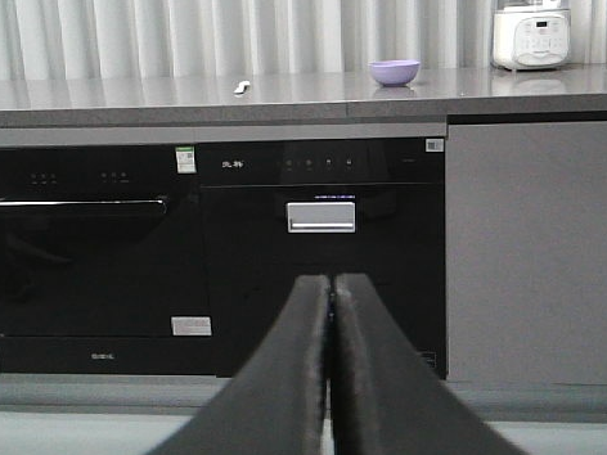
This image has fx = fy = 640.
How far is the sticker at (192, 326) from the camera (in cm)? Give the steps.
True size ≈ 9.6 cm
Endpoints: (172, 326), (210, 326)
Size in the image = 210 - 172 = 38 px
Distance = focal length · true size / size in the image = 640 · 9.6 / 38 = 161.7 cm
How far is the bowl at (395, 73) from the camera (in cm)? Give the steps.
True size ≈ 11.3 cm
Endpoints: (371, 73), (416, 73)
Size in the image = 416 - 371 = 45 px
Distance = focal length · true size / size in the image = 640 · 11.3 / 45 = 160.7 cm
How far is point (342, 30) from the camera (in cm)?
203.1
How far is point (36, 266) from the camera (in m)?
1.625
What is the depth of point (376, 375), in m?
0.082
